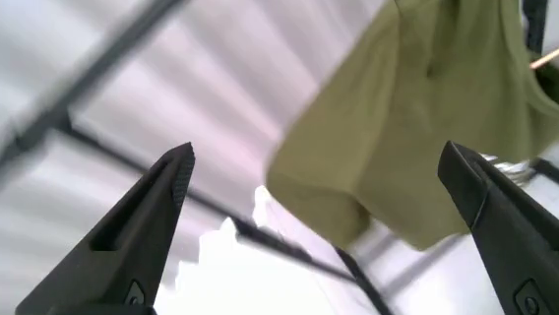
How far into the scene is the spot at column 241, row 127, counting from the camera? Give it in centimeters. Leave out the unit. 125.0
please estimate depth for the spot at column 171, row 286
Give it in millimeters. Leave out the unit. 1568
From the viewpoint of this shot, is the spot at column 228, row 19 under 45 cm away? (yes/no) No
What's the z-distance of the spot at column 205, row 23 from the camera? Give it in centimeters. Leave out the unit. 96.3
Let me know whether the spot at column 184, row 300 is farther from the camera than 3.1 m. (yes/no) No
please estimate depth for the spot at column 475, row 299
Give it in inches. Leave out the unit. 37.6
